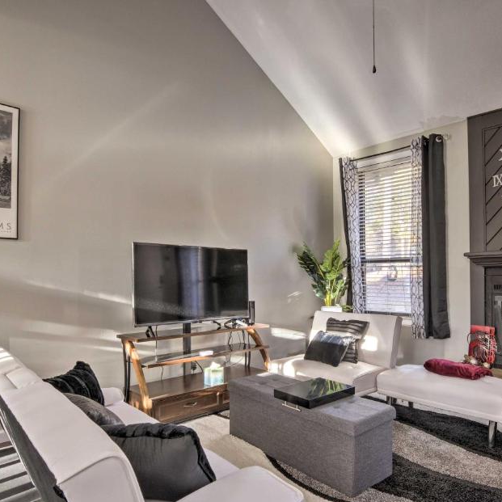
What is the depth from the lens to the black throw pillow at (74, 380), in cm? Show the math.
Opposite edges: (43, 380), (104, 399)
Actual span parallel to the image plane: about 30.3 cm
Span in the image = sqrt((104 - 43)^2 + (399 - 380)^2) = 64 px
Focal length: about 430 px
Depth = focal length * actual span / span in the image = 430 * 30.3 / 64 = 203.6 cm
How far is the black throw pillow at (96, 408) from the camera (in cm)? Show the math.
Opposite edges: (63, 393), (123, 424)
Actual span parallel to the image plane: about 22.2 cm
Span in the image = sqrt((123 - 63)^2 + (424 - 393)^2) = 68 px
Depth = focal length * actual span / span in the image = 430 * 22.2 / 68 = 140.4 cm
